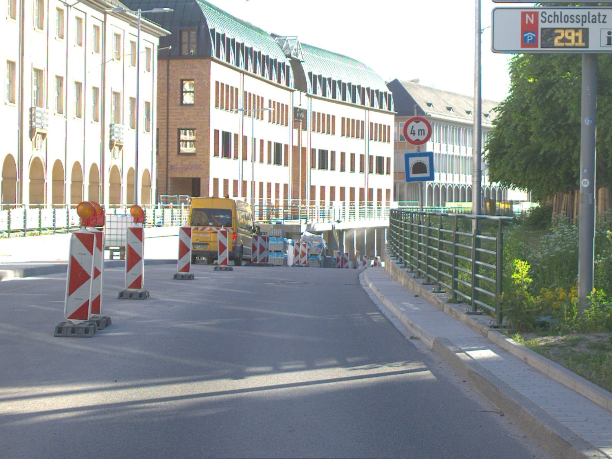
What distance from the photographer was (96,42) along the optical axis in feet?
243

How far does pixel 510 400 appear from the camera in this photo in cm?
1009

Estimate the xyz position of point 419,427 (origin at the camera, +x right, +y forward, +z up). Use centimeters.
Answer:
(81, 938, -140)

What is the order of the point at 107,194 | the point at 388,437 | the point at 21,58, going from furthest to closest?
the point at 107,194 > the point at 21,58 > the point at 388,437

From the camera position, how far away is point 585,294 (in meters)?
14.9

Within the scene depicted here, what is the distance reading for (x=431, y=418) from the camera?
9749 millimetres

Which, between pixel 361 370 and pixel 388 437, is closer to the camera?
pixel 388 437

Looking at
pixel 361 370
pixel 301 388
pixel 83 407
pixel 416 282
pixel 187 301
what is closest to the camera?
pixel 83 407

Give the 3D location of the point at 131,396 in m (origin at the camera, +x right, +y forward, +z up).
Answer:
(-1.41, 10.53, -1.33)

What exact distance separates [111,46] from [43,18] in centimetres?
1240

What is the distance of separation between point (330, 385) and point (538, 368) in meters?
1.97

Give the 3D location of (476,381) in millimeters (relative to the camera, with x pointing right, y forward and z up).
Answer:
(1526, 11733, -1354)

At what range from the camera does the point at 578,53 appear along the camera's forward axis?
14.4 metres

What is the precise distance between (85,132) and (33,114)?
855 centimetres

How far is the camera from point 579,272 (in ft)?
54.1

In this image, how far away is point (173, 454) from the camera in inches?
319

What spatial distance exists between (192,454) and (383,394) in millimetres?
3327

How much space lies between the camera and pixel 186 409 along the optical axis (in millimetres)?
9858

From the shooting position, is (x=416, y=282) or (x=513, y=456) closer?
(x=513, y=456)

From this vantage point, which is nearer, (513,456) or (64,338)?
(513,456)

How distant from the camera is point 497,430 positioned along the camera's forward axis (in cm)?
938

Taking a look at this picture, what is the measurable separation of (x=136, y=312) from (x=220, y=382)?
7277 millimetres

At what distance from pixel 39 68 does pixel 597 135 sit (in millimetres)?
34099
